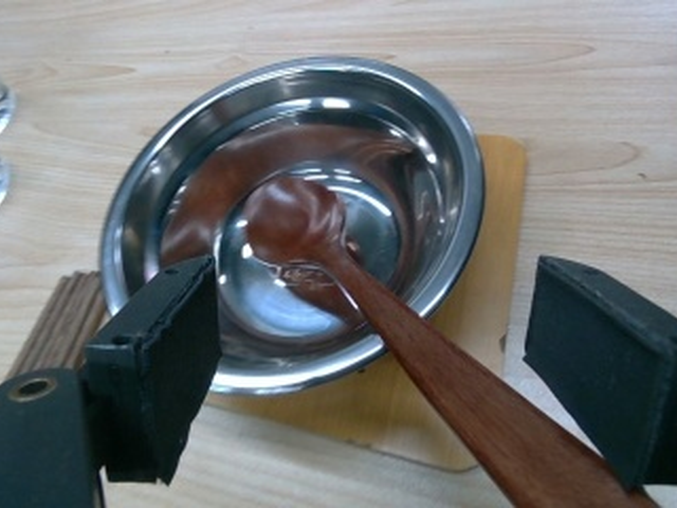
**What's the camera's distance to pixel column 434, row 468?**
15.1 centimeters.

**How far into the scene is the thin wooden coaster at column 493, row 236, counting from the camera?**
18.5 centimeters.

**What is the depth value of the shiny steel bowl at column 273, row 310?**
18.2 centimeters.

**Let me check the distance from the thin wooden coaster at column 493, row 236 to the shiny steel bowl at column 273, row 310.**
9.3 centimeters.

**Out of pixel column 108, row 68 and pixel column 286, row 327, which is closer in?**
Pixel column 286, row 327.

**Please compute the straight-line distance between pixel column 536, row 39 and pixel column 400, row 267.**
15.2 centimeters.

